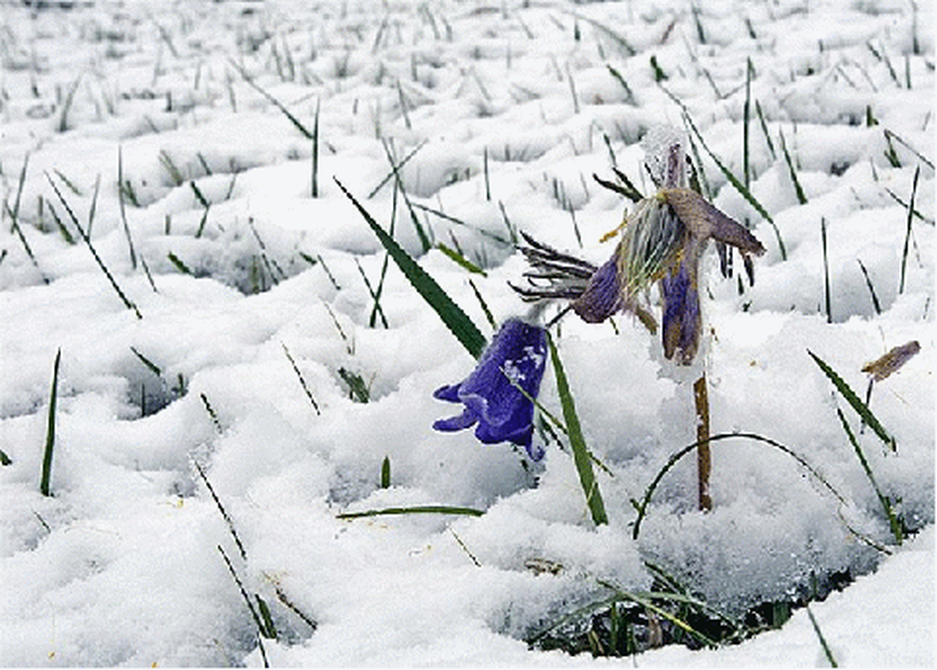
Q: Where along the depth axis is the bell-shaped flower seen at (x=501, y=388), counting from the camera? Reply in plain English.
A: Depth: 49.9 cm.
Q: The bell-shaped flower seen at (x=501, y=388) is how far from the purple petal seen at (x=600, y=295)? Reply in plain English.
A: I get 5.4 cm.
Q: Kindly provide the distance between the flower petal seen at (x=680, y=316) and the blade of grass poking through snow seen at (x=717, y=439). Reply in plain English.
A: Best guess: 5.6 cm.
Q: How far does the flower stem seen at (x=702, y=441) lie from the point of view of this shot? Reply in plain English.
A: The depth is 48.5 cm.
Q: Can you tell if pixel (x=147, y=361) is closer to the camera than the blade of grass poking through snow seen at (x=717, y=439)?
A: Nope.
